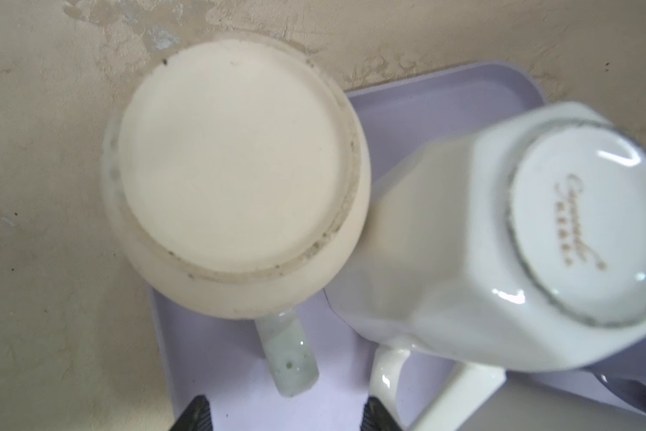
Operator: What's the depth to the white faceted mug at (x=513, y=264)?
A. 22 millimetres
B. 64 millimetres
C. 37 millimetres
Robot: B.
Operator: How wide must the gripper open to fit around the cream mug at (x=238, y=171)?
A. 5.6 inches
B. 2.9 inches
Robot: B.
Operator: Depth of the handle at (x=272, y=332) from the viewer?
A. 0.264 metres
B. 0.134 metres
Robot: B.
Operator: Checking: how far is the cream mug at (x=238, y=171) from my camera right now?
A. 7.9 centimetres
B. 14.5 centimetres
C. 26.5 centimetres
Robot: A.
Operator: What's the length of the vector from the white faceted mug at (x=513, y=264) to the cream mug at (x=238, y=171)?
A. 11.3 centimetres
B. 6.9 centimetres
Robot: B.
